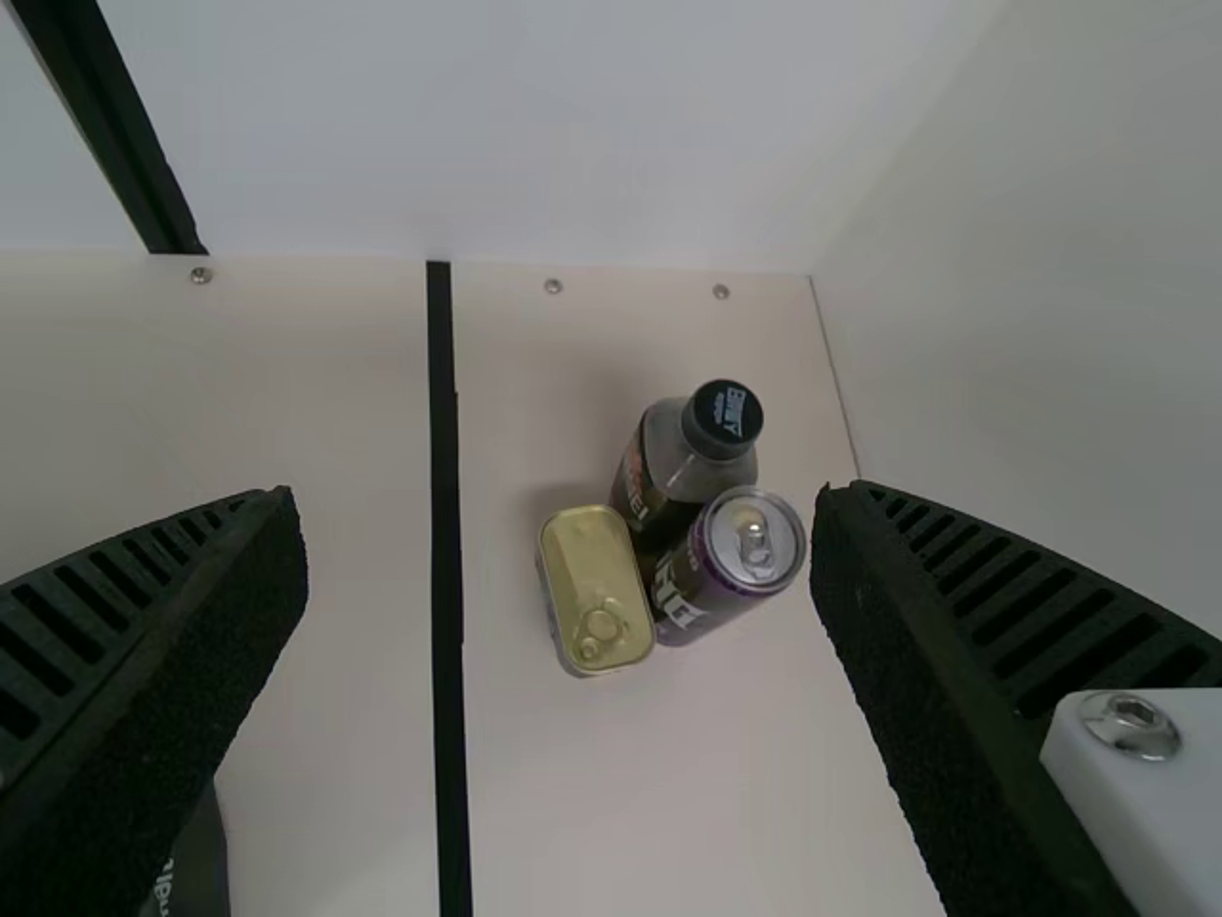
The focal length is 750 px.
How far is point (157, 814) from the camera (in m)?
0.075
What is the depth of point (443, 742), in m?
0.446
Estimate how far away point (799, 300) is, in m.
0.641
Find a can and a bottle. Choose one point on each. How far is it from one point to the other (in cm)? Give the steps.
Can: at (739, 553), depth ≈ 37.2 cm
Bottle: at (690, 449), depth ≈ 39.7 cm
Gap in the image plane ≈ 5.6 cm
Depth gap = 39.7 - 37.2 = 2.5 cm
Straight-line distance = √(gap in the image plane² + depth gap²) = √(5.6² + 2.5²) = 6.1 cm
